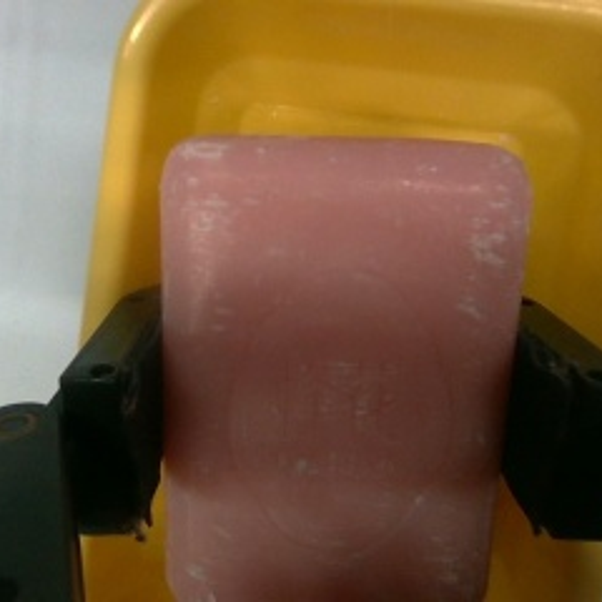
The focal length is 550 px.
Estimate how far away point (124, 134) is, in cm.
8.9
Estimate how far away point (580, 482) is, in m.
0.066
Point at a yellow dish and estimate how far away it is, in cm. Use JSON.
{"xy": [558, 81], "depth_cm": 9.3}
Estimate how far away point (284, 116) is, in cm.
11.2
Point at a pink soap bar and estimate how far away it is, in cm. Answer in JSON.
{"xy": [344, 242], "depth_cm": 6.5}
